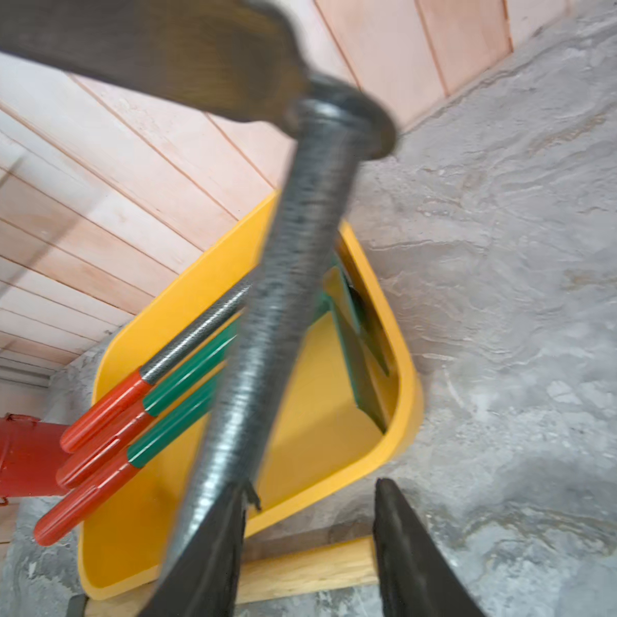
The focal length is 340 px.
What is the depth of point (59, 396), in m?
0.633
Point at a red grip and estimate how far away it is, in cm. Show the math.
Pixel: (133, 388)
Endpoints: (62, 449), (143, 380)
Span in pixels = √((143 - 62)² + (449 - 380)²) = 106 px
True span ≈ 10.9 cm
Depth = focal length · true span / span in pixels = 340 · 10.9 / 106 = 35.0 cm
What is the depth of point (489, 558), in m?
0.205
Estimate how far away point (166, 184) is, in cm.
42.6
